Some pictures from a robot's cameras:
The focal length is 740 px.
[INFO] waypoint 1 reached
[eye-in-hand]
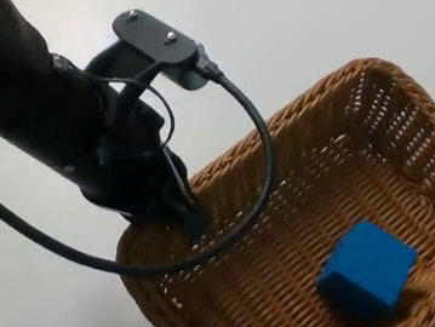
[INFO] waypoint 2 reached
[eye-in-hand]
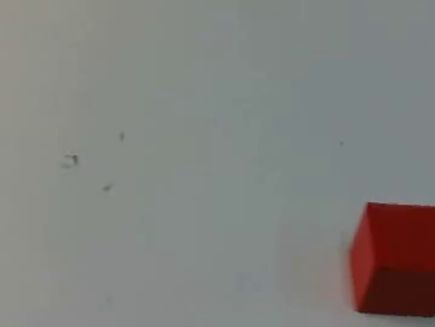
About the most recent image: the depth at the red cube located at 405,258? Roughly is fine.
44 cm
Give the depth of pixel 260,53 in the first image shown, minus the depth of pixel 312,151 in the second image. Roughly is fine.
18 cm
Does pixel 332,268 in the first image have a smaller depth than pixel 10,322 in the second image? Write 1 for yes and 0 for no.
0
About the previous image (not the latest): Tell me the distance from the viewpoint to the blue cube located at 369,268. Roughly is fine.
56 cm
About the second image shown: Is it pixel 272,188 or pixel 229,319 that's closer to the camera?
pixel 229,319
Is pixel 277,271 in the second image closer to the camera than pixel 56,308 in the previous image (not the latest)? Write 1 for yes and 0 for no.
1
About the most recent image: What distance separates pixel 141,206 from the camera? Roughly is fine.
52 cm
